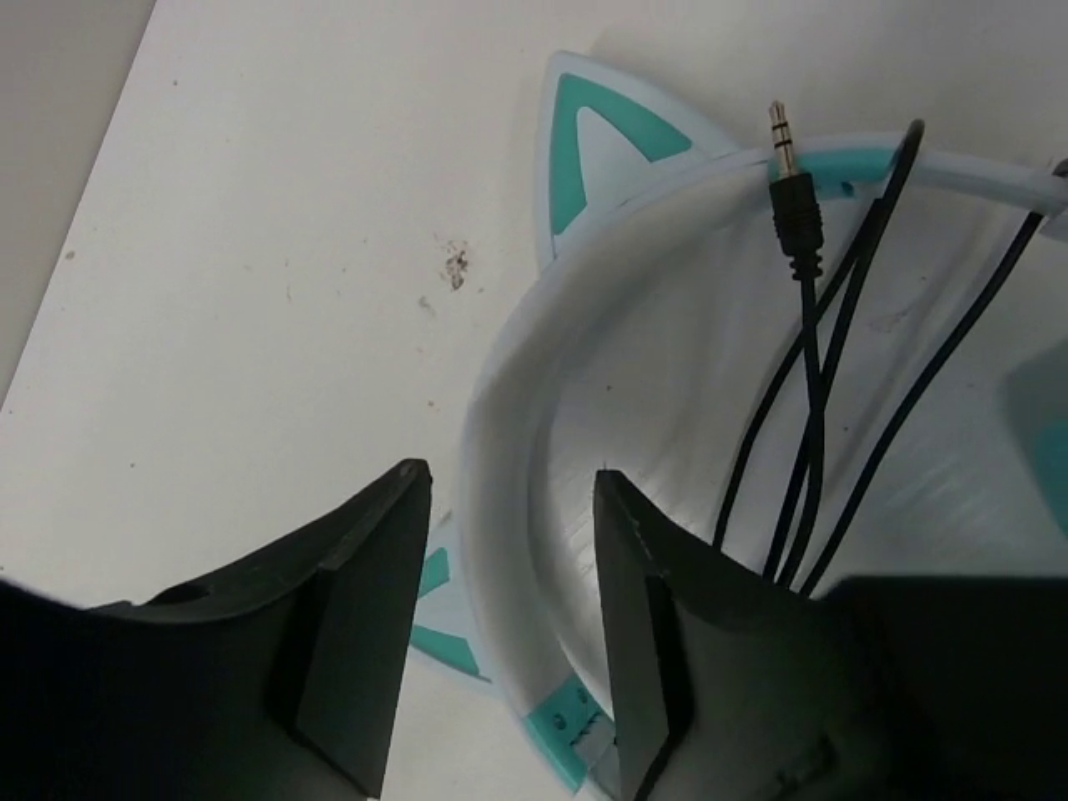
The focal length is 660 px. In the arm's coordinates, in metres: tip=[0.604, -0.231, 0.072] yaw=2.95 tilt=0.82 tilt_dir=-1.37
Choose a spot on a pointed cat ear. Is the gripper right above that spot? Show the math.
Pointed cat ear: pixel (593, 142)
Spot straight below the gripper: (573, 443)
Offset right in the picture ≈ 0.011 m
Offset up in the picture ≈ 0.078 m
Picture right, in the arm's axes = (cos(yaw), sin(yaw)) = (cos(2.95), sin(2.95)) = (-0.982, 0.190)
Picture up, in the arm's axes = (-sin(yaw), cos(yaw)) = (-0.190, -0.982)
Move = offset right × picture right + offset up × picture up = 0.011 × (-0.982, 0.190) + 0.078 × (-0.190, -0.982) = (-0.026, -0.075) m
Goal = tip + move = (0.604, -0.231) + (-0.026, -0.075) = (0.578, -0.306) m
Distance to move = √((-0.026)² + (-0.075)²) = 0.079 m
Lined up (within 0.02 m)? 0.079 ≥ 0.02, so no
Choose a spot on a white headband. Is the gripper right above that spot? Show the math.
White headband: pixel (668, 217)
Spot straight below the gripper: (573, 443)
Offset right in the picture ≈ 0.031 m
Offset up in the picture ≈ 0.059 m
Picture right, in the arm's axes = (cos(yaw), sin(yaw)) = (cos(2.95), sin(2.95)) = (-0.982, 0.190)
Picture up, in the arm's axes = (-sin(yaw), cos(yaw)) = (-0.190, -0.982)
Move = offset right × picture right + offset up × picture up = 0.031 × (-0.982, 0.190) + 0.059 × (-0.190, -0.982) = (-0.042, -0.052) m
Goal = tip + move = (0.604, -0.231) + (-0.042, -0.052) = (0.562, -0.283) m
Distance to move = √((-0.042)² + (-0.052)²) = 0.067 m
Lined up (within 0.02 m)? 0.067 ≥ 0.02, so no
